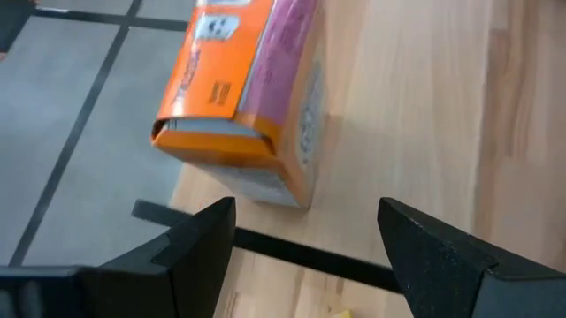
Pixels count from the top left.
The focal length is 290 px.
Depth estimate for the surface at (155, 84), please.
1536 millimeters

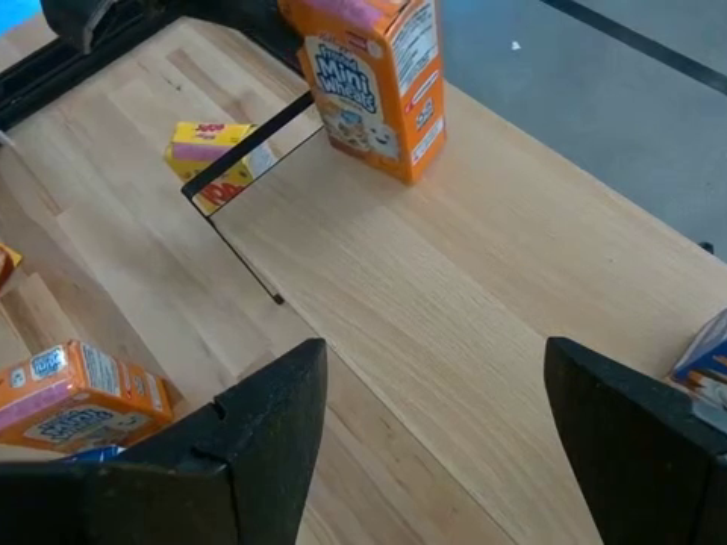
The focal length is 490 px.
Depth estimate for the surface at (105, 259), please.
531 millimeters

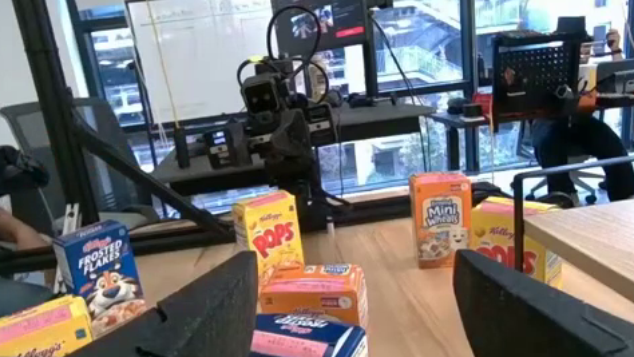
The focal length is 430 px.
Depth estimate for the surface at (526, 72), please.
2240 millimeters

